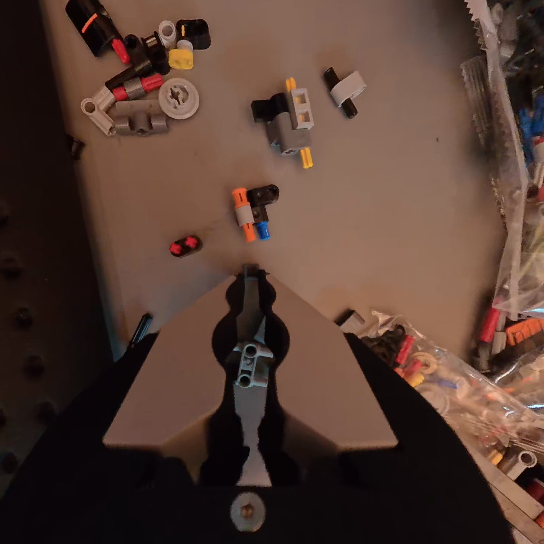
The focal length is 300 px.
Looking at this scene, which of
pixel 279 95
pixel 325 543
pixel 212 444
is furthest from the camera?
pixel 279 95

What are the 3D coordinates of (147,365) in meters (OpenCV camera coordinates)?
(-0.034, 0.026, 0.078)

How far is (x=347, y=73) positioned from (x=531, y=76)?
77 millimetres

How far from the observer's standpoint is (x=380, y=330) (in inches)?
6.14

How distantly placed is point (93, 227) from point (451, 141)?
0.185 metres

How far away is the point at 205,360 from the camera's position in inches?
3.18

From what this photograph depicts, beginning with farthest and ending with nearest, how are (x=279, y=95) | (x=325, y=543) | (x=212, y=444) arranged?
(x=279, y=95) > (x=212, y=444) > (x=325, y=543)

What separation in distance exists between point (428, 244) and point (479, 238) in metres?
0.026

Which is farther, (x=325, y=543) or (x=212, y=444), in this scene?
(x=212, y=444)

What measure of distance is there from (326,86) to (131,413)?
0.542ft

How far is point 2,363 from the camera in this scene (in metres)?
0.121

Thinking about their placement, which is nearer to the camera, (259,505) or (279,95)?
(259,505)

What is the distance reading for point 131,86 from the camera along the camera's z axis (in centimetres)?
14.4

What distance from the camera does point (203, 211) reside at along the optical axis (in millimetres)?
154

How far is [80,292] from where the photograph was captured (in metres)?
0.132

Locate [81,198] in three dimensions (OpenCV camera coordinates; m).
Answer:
(-0.096, -0.035, 0.148)

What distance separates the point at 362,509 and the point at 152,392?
51mm

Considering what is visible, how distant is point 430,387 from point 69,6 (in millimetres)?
248

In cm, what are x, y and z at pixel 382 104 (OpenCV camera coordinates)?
(5.3, -8.0, 16.2)

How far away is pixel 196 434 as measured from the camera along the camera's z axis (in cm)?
6.2

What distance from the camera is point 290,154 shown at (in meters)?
0.158

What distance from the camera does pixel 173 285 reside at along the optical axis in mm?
152

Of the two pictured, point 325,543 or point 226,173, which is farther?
point 226,173
